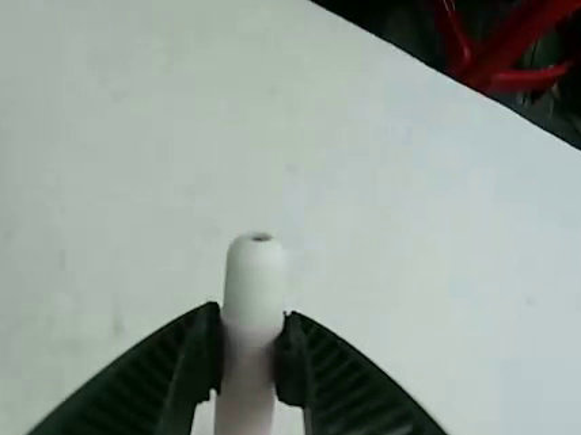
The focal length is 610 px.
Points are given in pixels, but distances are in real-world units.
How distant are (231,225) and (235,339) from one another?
0.320 meters

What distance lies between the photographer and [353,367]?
4.56 inches

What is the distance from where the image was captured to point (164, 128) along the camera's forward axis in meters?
0.452

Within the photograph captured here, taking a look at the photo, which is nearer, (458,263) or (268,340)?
(268,340)

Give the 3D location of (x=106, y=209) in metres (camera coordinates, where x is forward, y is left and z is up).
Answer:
(0.421, 0.128, 0.006)

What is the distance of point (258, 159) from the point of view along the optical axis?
0.475 meters

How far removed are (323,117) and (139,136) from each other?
0.156 meters

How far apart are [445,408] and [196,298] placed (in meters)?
0.206

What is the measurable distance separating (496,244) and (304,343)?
45.0 cm

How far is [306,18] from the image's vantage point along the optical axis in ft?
1.790

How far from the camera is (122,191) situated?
42.8 cm

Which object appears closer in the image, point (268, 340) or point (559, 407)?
point (268, 340)

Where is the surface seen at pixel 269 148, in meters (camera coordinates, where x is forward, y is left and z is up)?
(0.481, 0.017, 0.054)

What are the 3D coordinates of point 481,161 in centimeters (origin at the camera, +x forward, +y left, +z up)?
(56.0, -16.9, 4.9)

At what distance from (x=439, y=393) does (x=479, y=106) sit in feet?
0.882

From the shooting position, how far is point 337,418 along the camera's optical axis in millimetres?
101

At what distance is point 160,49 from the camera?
1.556ft

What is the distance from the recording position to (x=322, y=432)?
0.097m

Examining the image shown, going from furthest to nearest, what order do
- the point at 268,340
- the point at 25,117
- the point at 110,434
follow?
1. the point at 25,117
2. the point at 268,340
3. the point at 110,434

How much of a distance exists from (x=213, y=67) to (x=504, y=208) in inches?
10.95

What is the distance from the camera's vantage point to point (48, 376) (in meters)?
0.373

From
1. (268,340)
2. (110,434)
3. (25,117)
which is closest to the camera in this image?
(110,434)

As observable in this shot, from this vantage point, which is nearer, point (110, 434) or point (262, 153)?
point (110, 434)
